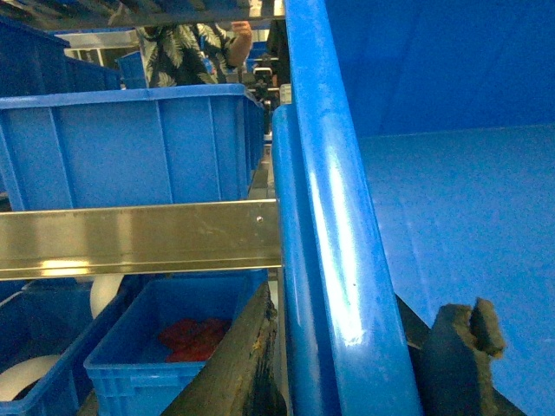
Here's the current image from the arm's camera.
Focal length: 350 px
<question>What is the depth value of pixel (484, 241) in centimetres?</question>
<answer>25.4 centimetres</answer>
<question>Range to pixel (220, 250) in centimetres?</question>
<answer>46.8 centimetres</answer>
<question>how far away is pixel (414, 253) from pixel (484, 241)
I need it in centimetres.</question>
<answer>5.3 centimetres</answer>
